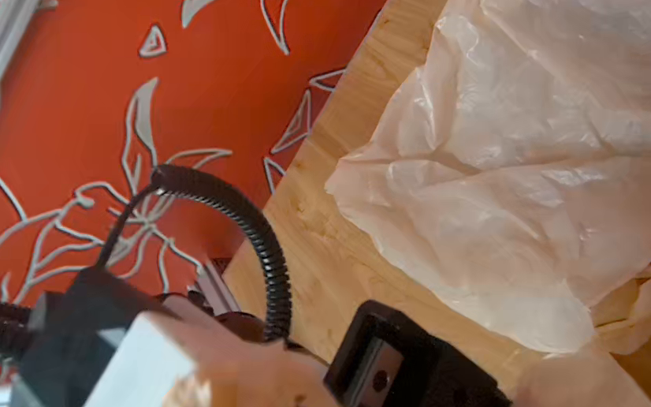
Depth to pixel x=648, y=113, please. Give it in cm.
Roughly 47.3 cm
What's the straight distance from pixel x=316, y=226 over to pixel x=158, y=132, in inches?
Roughly 9.9 in
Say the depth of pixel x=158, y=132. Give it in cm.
Roughly 71.3 cm
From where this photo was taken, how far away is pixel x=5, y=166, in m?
Roughly 0.617 m
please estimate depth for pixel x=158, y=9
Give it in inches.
Roughly 24.8 in
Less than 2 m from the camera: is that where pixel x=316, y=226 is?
Yes
